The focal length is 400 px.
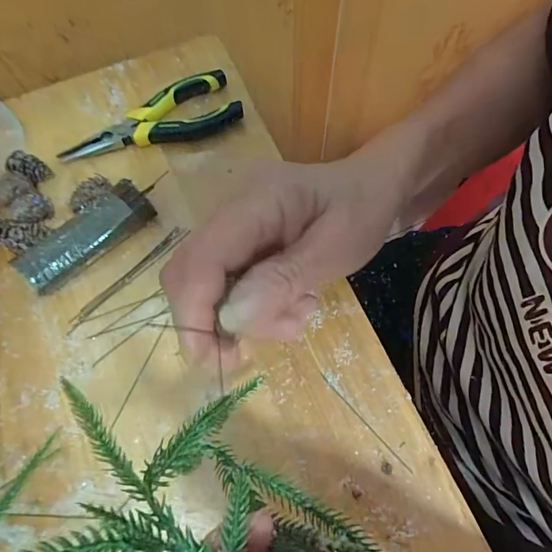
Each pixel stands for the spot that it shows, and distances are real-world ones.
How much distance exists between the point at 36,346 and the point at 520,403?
33.1 cm

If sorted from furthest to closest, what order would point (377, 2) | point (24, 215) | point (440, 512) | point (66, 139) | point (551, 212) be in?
point (377, 2) > point (66, 139) > point (24, 215) > point (440, 512) > point (551, 212)

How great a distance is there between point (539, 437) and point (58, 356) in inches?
12.46

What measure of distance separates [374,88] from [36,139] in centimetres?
77.9

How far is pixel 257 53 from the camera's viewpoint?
569mm

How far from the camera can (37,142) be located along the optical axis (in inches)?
13.76

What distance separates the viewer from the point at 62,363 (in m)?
0.28

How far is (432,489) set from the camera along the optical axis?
0.25 metres

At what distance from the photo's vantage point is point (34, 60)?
16.11 inches

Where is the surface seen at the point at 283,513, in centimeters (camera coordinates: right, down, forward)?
(0.3, 10.5, 17.6)

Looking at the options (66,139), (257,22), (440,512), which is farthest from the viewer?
(257,22)

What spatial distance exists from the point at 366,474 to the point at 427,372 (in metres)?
0.14

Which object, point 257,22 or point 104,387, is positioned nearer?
point 104,387

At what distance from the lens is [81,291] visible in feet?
1.00

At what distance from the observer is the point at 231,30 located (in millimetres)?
521

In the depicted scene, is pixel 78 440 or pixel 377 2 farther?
pixel 377 2

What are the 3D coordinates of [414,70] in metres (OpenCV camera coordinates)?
(0.310, -0.463, 0.892)

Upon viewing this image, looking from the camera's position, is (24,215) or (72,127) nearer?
(24,215)

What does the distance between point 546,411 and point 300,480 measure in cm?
14.9

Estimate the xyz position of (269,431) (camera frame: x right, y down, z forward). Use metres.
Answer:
(-0.004, 0.103, 0.263)

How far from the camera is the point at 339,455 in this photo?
0.847ft

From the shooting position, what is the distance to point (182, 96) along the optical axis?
0.36 meters

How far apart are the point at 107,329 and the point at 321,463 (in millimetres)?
178
